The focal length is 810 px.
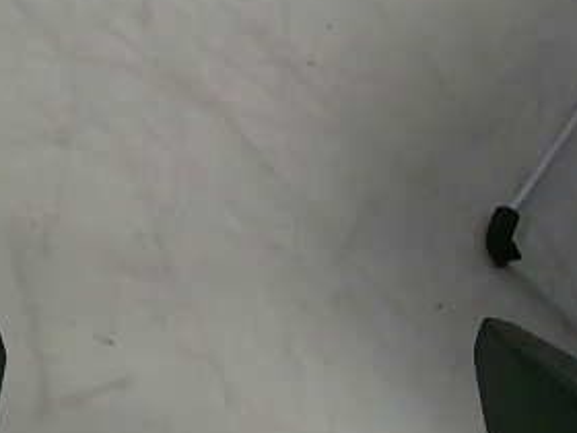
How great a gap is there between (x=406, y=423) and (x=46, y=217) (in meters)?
0.144

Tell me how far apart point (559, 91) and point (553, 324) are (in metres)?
0.123

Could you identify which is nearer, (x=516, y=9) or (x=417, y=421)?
(x=417, y=421)

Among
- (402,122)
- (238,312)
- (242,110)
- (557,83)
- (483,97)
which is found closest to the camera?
(238,312)

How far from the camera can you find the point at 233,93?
1.032ft

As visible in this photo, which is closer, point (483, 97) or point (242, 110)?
point (242, 110)

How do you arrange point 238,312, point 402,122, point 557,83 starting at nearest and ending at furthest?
point 238,312 → point 402,122 → point 557,83

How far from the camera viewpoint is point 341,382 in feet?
0.926

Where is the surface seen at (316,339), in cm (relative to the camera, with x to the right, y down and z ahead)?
(1.0, 4.3, 28.5)

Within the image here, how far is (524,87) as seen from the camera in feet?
1.269

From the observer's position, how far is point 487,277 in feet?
1.080

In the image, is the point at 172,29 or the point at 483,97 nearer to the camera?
the point at 172,29

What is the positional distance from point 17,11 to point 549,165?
23.5 centimetres

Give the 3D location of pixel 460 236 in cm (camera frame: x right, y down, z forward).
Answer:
(6.9, 0.8, 33.2)

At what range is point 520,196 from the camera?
0.352 metres

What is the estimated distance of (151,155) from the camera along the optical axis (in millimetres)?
288

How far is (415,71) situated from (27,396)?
0.710 ft

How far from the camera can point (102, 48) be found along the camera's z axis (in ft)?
0.979

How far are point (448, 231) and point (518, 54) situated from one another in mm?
115

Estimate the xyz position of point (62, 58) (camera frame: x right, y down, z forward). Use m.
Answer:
(-0.082, -0.057, 0.290)

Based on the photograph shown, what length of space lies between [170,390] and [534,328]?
0.155m

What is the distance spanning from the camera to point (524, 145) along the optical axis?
0.370 m

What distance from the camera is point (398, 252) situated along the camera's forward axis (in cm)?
31.6
